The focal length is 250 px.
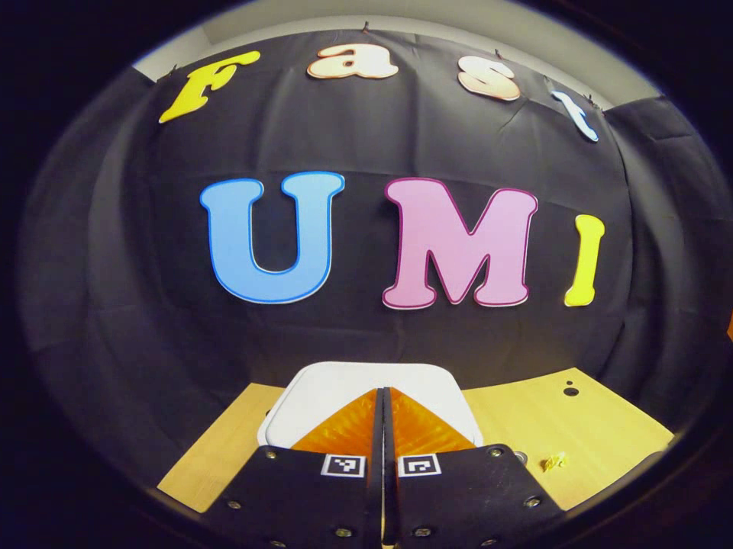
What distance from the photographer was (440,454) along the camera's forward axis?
6.1cm

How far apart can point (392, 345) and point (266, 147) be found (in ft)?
1.925

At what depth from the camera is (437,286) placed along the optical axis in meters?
0.511

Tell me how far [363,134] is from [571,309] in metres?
0.773

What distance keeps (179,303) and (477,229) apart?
2.501 feet

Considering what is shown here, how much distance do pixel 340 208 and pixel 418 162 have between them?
0.197 meters

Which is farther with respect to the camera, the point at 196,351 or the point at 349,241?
the point at 196,351

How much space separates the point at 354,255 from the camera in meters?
0.493

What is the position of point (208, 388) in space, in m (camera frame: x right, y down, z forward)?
(-0.523, 0.410, 0.585)

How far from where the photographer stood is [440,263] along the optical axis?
49.5cm

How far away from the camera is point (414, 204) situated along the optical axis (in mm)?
464

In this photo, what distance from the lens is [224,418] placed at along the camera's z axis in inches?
18.06

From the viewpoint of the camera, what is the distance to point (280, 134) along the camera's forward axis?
16.44 inches

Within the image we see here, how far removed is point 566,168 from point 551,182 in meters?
0.103

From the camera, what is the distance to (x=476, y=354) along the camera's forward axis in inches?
22.37

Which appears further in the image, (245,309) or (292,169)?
(245,309)

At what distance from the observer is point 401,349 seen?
55.8 centimetres

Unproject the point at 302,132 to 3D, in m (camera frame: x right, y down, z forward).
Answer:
(-0.139, -0.341, 0.422)

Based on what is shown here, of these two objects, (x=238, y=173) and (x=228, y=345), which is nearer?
(x=238, y=173)

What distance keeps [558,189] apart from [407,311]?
0.549 meters

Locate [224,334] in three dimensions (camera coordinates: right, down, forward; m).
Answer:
(-0.372, 0.172, 0.539)
